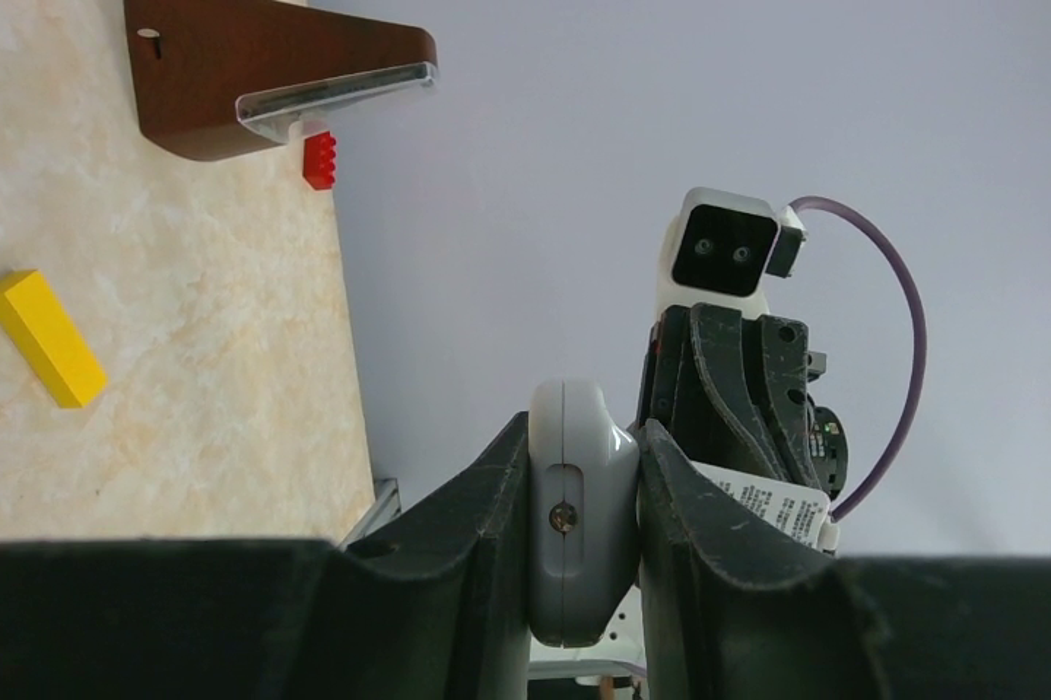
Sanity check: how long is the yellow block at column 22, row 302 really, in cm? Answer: 7.5cm
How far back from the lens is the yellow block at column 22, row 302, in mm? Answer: 320mm
